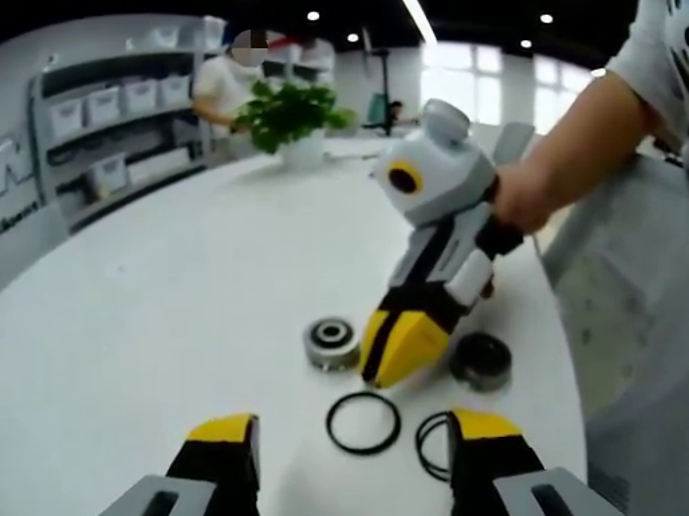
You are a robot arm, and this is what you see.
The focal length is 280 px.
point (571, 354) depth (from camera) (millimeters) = 175
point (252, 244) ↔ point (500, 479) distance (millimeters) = 382
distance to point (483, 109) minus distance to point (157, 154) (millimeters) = 1796
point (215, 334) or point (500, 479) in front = point (500, 479)
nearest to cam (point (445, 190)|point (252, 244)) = point (445, 190)
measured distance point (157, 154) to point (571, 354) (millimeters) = 2713
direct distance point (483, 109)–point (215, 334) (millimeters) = 4903
